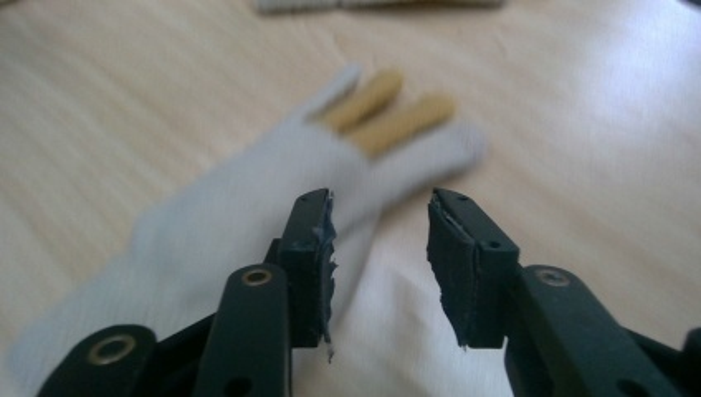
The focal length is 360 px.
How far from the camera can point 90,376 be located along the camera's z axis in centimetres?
4.9

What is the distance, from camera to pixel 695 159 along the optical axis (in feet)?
0.551

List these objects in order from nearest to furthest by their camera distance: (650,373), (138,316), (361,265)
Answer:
1. (650,373)
2. (138,316)
3. (361,265)

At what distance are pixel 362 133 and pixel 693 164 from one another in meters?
0.155

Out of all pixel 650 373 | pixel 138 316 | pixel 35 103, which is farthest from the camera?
pixel 35 103

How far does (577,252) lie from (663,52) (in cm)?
14.6

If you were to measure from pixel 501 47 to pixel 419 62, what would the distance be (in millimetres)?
50

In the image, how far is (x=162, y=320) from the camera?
0.391 ft

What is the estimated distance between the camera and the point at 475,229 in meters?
0.079

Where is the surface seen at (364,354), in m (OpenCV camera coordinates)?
(0.005, 0.056, 0.129)

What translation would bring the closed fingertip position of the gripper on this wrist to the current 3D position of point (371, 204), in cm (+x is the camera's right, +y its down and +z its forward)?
(0.0, -0.4, 4.2)

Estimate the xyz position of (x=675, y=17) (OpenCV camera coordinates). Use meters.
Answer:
(0.196, -0.109, 0.216)

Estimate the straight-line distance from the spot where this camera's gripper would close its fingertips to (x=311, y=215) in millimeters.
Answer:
33

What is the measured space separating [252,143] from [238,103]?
29mm

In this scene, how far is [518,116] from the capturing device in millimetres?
181

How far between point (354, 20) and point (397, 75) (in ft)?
0.195

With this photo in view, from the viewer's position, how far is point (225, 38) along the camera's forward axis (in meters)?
0.216

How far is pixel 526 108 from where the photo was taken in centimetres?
18.4

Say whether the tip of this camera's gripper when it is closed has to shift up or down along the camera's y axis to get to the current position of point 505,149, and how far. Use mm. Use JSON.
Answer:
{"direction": "up", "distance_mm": 30}

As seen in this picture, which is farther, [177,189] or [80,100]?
[80,100]

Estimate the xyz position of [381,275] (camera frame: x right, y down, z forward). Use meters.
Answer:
(0.012, 0.031, 0.142)

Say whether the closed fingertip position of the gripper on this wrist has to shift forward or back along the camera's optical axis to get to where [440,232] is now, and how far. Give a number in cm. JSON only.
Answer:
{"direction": "back", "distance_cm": 2.2}

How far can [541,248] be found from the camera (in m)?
0.147

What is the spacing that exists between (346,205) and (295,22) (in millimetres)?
136

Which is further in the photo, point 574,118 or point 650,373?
point 574,118

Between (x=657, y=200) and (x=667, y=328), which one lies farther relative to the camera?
(x=657, y=200)

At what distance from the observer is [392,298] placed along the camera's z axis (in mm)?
138
